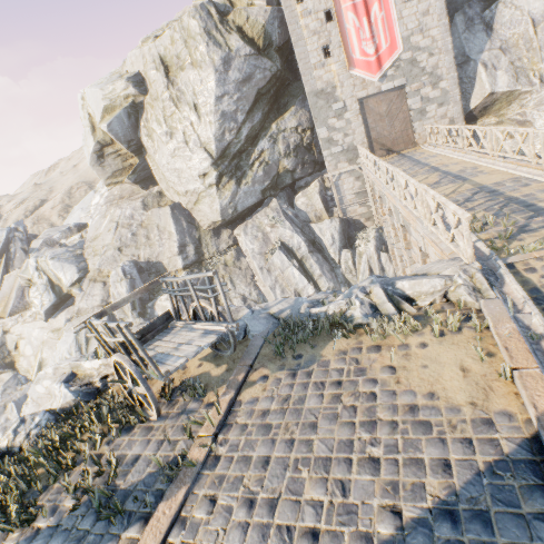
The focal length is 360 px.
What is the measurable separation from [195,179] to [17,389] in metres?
18.4

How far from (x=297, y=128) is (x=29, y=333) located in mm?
24383

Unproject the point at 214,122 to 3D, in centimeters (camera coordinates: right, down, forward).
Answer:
(-379, -986, 2270)

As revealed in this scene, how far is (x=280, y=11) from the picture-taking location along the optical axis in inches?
856

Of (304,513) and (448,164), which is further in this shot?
(448,164)

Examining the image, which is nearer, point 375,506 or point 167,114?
point 375,506

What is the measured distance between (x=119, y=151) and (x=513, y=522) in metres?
32.3

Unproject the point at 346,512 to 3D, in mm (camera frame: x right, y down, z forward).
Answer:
(730, 2306, 3670)

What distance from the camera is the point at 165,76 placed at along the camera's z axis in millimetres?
24322

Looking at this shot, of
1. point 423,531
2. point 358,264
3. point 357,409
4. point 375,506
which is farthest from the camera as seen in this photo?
point 358,264

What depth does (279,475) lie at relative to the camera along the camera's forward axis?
14.0ft

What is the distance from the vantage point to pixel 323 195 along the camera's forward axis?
25.1m

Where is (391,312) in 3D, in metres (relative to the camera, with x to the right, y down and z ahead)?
(2.10, 0.68, 6.28)

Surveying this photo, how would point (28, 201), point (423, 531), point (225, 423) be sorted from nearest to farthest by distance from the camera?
point (423, 531) → point (225, 423) → point (28, 201)

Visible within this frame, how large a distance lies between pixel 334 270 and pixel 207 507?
20.7 meters

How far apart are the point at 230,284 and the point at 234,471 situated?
20837 millimetres

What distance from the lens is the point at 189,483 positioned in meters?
4.53

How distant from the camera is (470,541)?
3122mm

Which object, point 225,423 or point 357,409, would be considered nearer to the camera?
point 357,409

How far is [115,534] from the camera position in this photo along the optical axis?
14.2 ft

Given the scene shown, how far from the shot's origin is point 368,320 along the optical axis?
6.25m

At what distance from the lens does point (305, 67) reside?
21218mm

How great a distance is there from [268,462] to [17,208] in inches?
2354
